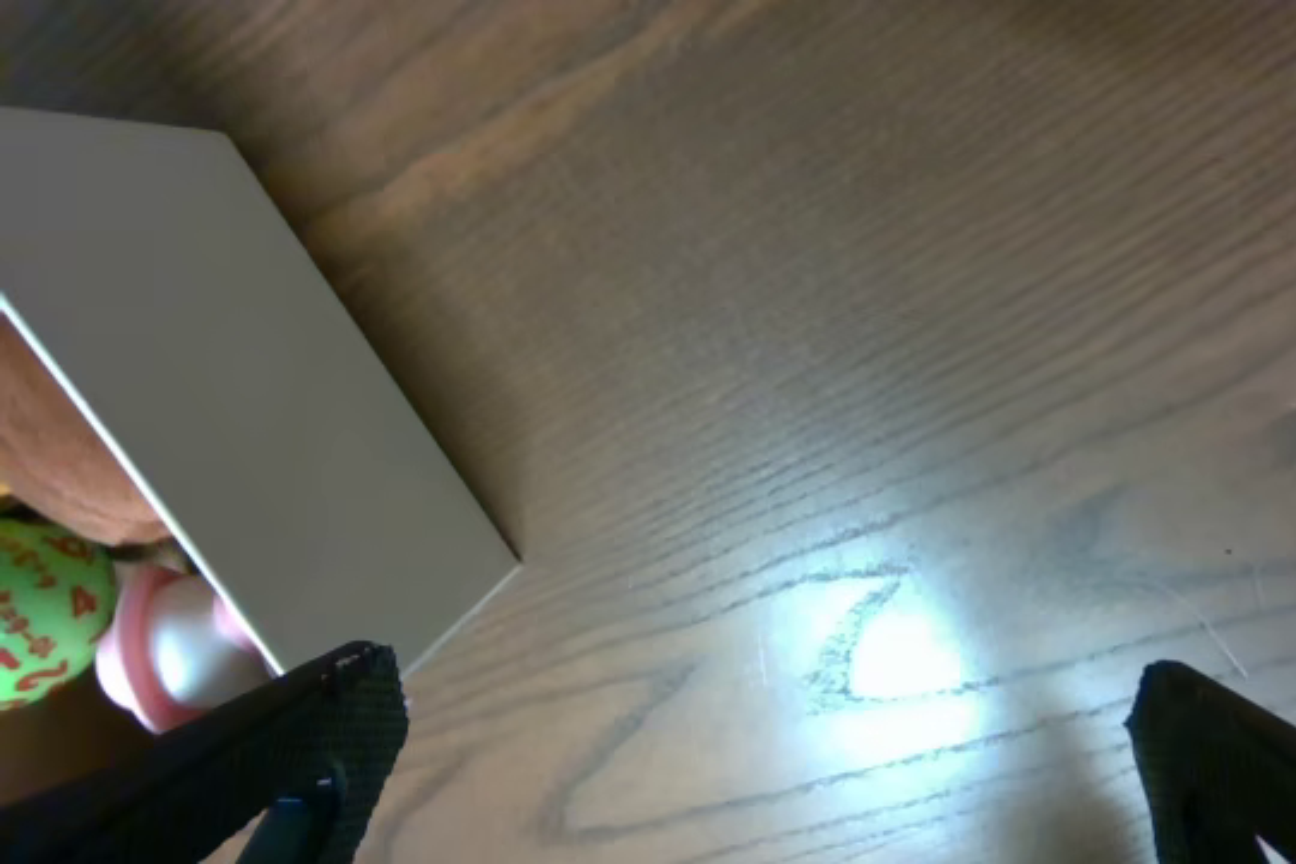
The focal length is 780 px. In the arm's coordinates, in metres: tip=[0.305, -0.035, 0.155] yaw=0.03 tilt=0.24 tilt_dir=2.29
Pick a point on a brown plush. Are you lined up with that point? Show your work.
Brown plush: at (61, 471)
Spot straight below the gripper: (844, 413)
Offset right in the picture ≈ -0.214 m
Offset up in the picture ≈ -0.008 m
Picture right, in the arm's axes = (cos(yaw), sin(yaw)) = (cos(0.03), sin(0.03)) = (1.000, 0.030)
Picture up, in the arm's axes = (-sin(yaw), cos(yaw)) = (-0.030, 1.000)
Move = offset right · picture right + offset up · picture up = -0.214 · (1.000, 0.030) + (-0.008) · (-0.030, 1.000) = (-0.214, -0.014) m
New position = tip + move = (0.305, -0.035) + (-0.214, -0.014) = (0.091, -0.049) m
Length of the move = √((-0.214)² + (-0.014)²) = 0.214 m
Lined up (within 0.02 m)? 0.214 ≥ 0.02, so no
